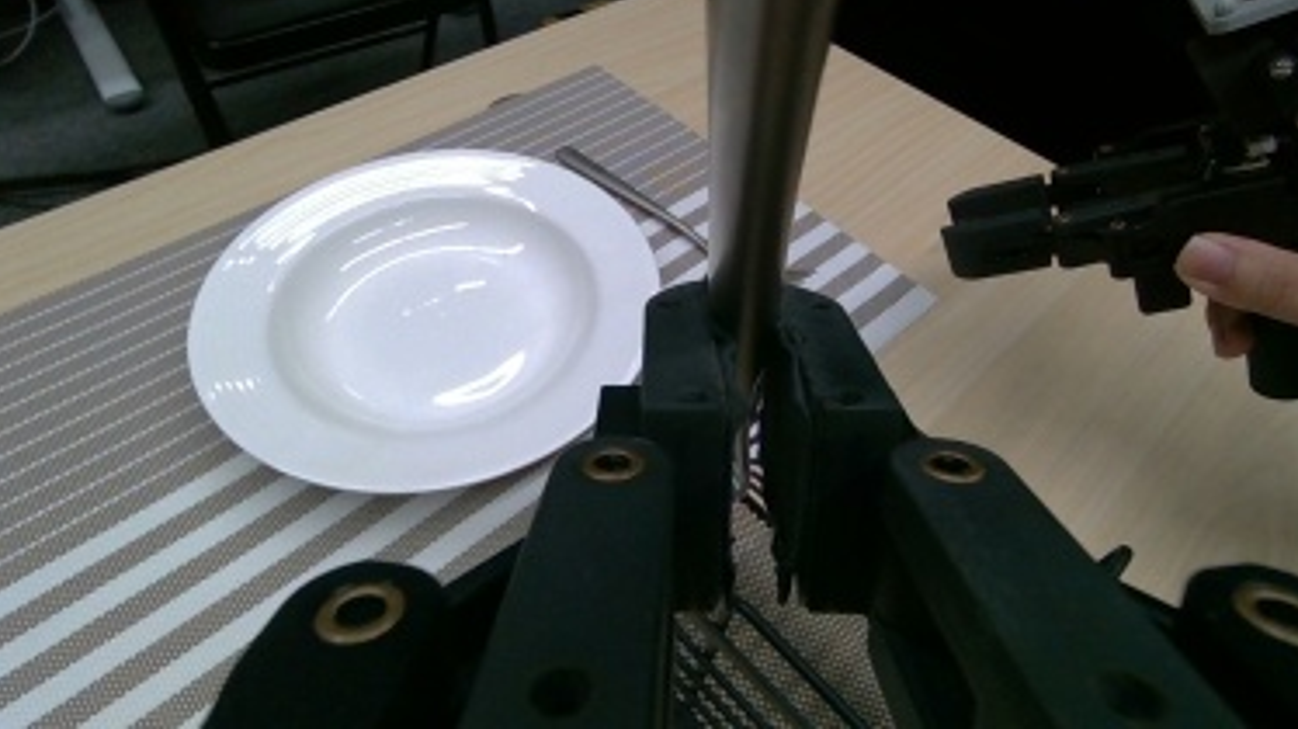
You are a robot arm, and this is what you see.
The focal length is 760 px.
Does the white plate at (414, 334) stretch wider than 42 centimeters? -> nope
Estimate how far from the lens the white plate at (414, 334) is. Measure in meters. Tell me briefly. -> The depth of the white plate at (414, 334) is 0.370 meters.
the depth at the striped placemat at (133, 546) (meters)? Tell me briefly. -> The camera is separated from the striped placemat at (133, 546) by 0.298 meters.
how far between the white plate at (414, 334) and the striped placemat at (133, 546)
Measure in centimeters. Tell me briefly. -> Straight-line distance, the white plate at (414, 334) to the striped placemat at (133, 546): 14.0 centimeters.
